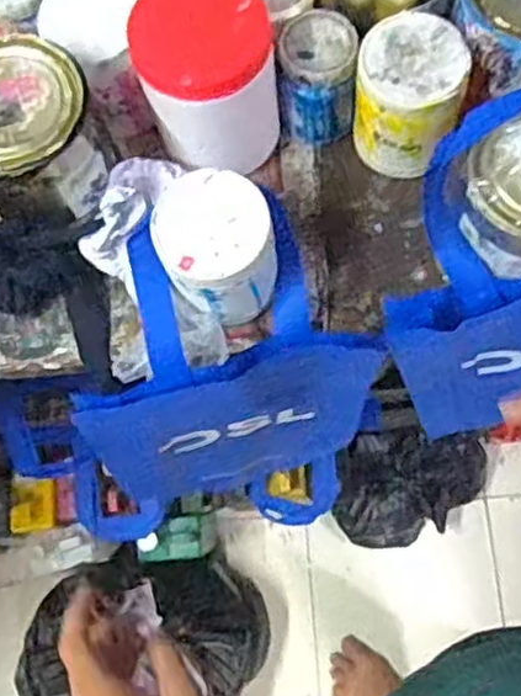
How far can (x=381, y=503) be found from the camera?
1309mm

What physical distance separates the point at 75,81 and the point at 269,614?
102.3cm

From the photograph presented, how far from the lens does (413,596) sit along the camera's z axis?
52.88 inches

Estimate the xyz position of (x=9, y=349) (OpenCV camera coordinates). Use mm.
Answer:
(-203, 0, 670)

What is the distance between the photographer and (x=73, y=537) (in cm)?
120.2

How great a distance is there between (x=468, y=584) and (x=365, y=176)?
88.9 centimetres

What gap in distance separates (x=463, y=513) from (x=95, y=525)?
0.60 m

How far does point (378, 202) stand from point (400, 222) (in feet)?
0.09

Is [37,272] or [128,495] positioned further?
[128,495]

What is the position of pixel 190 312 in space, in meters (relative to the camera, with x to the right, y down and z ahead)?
(-0.053, -0.027, 0.619)

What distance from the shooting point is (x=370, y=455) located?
1.28m

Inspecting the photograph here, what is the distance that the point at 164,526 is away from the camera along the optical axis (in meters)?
1.21

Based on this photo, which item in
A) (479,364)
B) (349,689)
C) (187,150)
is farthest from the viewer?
(349,689)

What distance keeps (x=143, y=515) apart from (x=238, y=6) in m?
0.81

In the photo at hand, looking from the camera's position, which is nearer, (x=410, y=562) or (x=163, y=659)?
(x=163, y=659)

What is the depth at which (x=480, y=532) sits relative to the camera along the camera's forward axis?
1348 millimetres

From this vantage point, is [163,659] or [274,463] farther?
[274,463]

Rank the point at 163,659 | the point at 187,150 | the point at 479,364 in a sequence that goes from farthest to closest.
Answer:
the point at 479,364 → the point at 187,150 → the point at 163,659

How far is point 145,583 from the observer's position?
123.5 centimetres

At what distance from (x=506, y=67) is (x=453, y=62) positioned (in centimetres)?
4.0

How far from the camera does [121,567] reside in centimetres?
123.1

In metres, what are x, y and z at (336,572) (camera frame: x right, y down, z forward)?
(0.128, 0.372, 1.367)

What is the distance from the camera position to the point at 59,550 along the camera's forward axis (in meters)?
1.20
